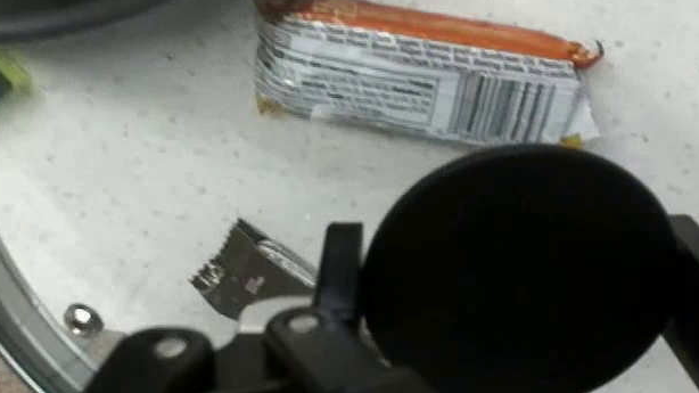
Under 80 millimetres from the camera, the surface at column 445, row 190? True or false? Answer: false
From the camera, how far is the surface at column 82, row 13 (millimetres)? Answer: ~233 millimetres
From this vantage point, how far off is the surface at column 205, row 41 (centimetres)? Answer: ~29.6 centimetres
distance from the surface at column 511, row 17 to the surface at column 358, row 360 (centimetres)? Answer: ~20.2 centimetres
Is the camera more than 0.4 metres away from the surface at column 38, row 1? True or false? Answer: false
